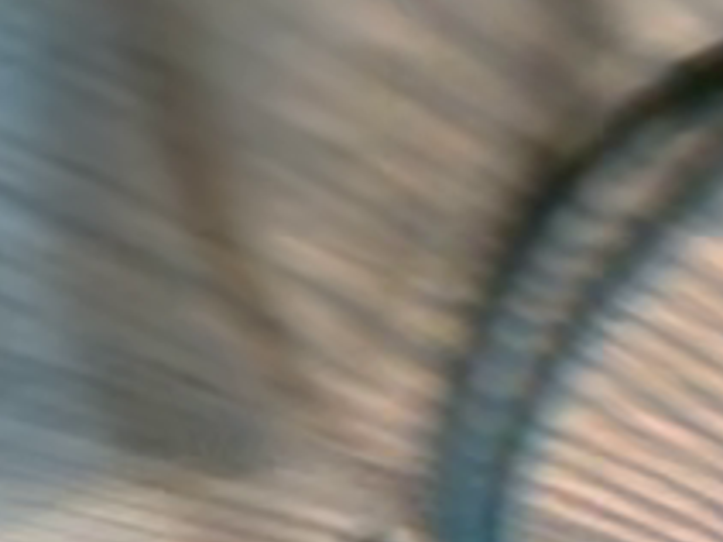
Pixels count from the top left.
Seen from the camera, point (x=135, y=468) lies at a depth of 10.7 cm.
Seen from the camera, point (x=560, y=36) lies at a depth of 8.3 cm.
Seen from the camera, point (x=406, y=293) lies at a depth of 9.9 cm.
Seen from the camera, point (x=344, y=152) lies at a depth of 8.5 cm.
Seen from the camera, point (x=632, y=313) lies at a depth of 11.0 cm.
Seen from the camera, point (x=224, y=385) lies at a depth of 10.2 cm.
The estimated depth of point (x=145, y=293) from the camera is 9.0 cm.
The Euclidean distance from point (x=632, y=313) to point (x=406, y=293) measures 2.4 cm.
